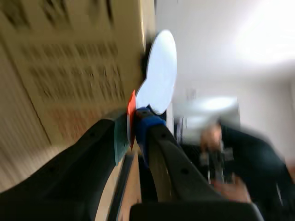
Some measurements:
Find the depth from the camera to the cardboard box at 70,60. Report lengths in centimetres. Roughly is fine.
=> 12
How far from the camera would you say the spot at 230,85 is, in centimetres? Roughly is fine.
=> 237
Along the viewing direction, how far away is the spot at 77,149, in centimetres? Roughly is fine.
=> 7
